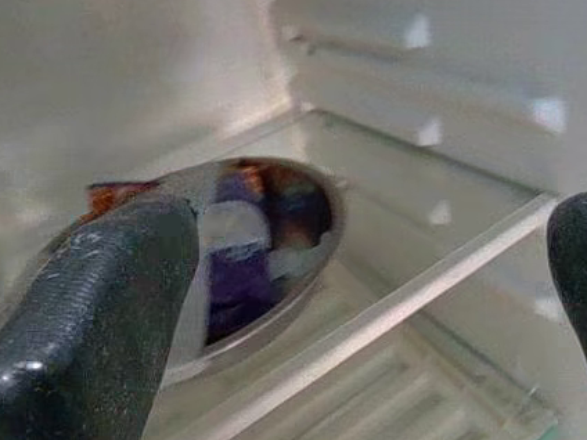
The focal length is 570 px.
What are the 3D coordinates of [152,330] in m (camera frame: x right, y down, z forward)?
(-0.020, 0.016, 0.084)

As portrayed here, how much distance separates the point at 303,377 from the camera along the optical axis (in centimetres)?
23.3

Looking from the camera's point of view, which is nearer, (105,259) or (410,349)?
(105,259)

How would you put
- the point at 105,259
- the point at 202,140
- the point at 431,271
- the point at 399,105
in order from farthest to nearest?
the point at 202,140 → the point at 399,105 → the point at 431,271 → the point at 105,259

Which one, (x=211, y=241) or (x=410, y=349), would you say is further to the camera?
(x=410, y=349)

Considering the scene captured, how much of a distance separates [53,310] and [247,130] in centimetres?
41.4

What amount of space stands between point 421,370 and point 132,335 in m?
0.371

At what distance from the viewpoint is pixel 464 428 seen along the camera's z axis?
1.222ft

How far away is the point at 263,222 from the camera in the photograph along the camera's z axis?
286 mm

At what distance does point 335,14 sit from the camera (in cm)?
36.6

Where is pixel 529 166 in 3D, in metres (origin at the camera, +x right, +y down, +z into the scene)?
(0.123, -0.027, 0.284)

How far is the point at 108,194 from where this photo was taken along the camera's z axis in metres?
0.330

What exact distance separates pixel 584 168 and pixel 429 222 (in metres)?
0.138

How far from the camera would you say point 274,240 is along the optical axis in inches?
10.83

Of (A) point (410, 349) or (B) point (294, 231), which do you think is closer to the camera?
(B) point (294, 231)

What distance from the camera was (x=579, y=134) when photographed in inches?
9.74

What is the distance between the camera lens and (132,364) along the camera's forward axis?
0.076m

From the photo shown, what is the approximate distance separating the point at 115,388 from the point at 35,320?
1.4 centimetres

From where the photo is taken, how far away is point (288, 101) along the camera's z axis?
1.564 feet

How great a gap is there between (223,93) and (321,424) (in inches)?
10.22

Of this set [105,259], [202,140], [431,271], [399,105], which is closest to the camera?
[105,259]

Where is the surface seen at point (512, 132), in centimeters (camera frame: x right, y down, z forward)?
(11.3, -4.5, 28.2)

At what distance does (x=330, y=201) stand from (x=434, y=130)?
0.095m
